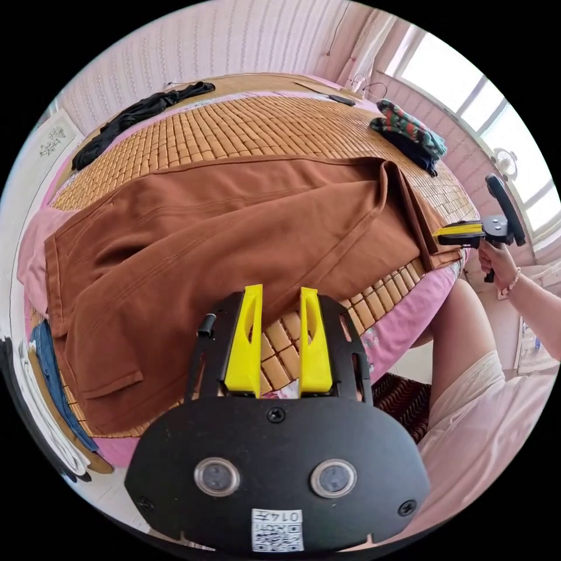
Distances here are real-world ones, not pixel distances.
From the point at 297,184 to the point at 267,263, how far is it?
0.557 ft

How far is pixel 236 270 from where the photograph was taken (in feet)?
0.52

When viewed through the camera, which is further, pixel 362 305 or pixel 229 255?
pixel 362 305

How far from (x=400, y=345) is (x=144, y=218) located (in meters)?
0.43

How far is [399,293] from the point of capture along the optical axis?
222mm

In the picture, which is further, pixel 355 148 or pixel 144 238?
pixel 355 148

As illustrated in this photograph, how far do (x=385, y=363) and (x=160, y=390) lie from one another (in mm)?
307

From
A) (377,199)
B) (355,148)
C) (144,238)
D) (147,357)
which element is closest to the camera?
(147,357)

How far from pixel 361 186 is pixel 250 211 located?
0.671ft

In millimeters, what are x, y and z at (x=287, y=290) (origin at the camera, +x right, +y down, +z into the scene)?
(6, 5, 174)

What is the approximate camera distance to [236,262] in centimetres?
16.0

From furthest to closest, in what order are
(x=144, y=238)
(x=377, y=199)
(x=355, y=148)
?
(x=355, y=148), (x=377, y=199), (x=144, y=238)

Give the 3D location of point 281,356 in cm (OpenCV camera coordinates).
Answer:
(-0.1, 8.0, 17.5)

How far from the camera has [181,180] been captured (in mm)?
208

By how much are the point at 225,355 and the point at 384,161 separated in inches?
16.08

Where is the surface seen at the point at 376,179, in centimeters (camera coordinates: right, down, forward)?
(20.1, -22.6, 27.1)

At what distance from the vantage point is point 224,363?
68 millimetres

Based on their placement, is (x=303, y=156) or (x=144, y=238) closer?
(x=144, y=238)

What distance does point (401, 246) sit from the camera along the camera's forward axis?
0.23 meters

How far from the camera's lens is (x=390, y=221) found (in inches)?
9.57

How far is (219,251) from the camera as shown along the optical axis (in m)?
0.15

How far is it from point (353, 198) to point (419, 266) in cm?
18.2

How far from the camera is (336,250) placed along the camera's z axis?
199mm
